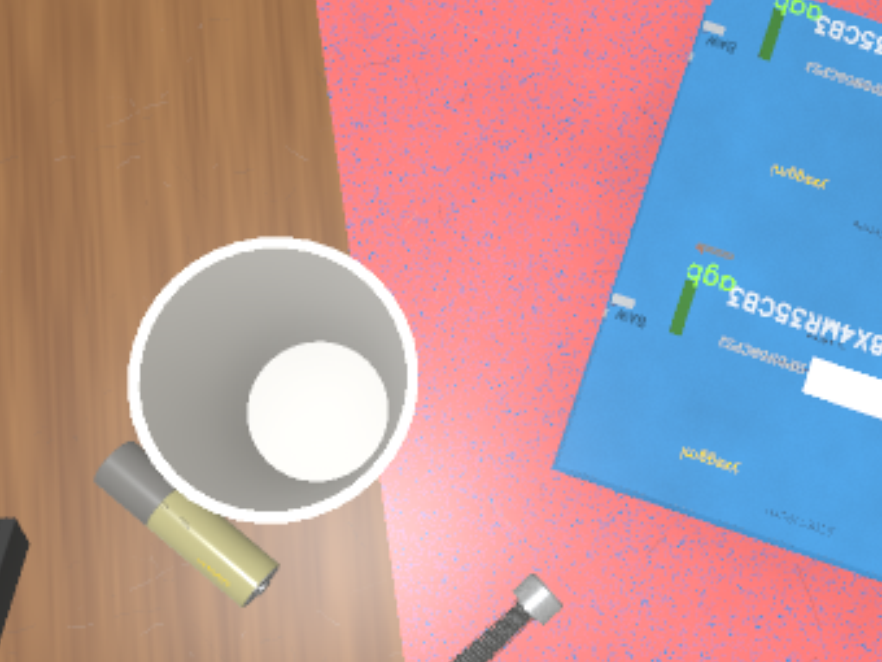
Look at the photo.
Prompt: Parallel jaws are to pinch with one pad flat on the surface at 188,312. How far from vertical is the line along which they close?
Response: 82°.

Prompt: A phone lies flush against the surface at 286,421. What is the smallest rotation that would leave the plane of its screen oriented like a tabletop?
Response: 0°.

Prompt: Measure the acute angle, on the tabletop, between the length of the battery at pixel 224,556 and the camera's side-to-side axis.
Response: 40°.

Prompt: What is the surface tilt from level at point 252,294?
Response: 82°.

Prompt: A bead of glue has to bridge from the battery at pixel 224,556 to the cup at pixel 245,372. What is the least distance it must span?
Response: 0.02 metres.

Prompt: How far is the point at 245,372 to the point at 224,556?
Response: 0.06 metres.

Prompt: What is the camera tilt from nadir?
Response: 10°.

